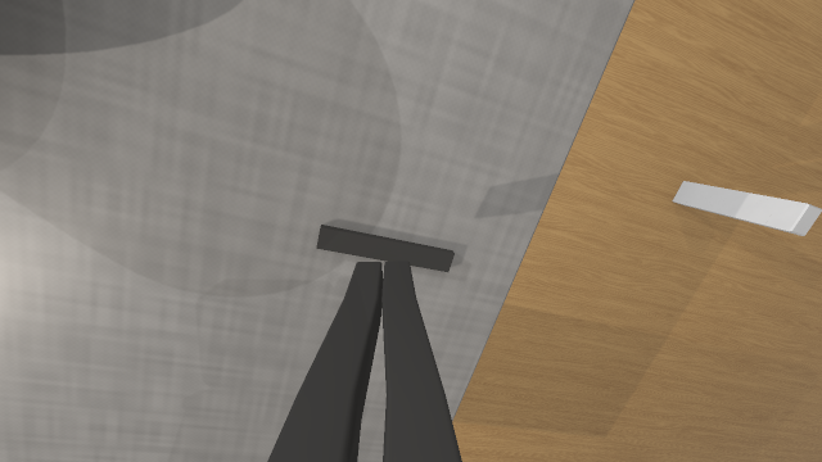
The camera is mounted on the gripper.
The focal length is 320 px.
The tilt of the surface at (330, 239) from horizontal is 0°.
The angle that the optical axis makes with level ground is 69°.
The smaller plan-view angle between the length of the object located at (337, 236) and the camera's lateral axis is 15°.
